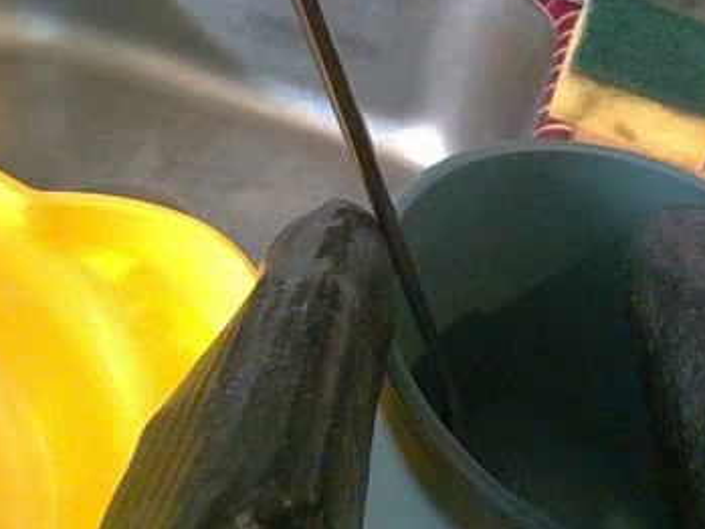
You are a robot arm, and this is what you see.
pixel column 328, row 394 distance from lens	6.7 centimeters
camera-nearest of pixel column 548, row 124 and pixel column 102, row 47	pixel column 548, row 124
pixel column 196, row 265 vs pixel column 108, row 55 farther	pixel column 108, row 55
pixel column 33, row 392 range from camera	16.1 centimeters
